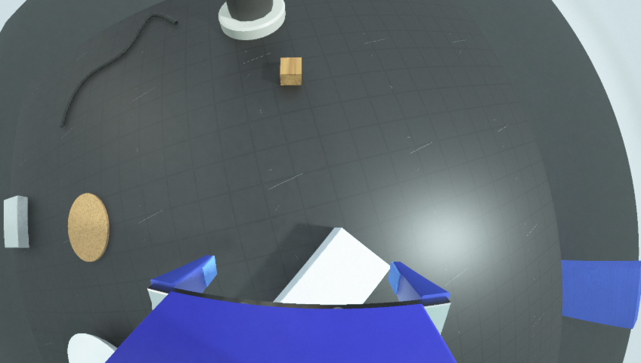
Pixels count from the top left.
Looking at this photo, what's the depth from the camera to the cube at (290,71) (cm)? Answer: It's 24.1cm away.
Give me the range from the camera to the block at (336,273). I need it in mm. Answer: Maybe 193mm.
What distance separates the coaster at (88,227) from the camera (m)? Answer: It's roughly 0.204m from the lens.
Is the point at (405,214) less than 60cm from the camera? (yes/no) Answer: Yes
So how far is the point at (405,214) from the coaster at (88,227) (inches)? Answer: It's about 14.8in.
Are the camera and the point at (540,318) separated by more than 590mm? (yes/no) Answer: No
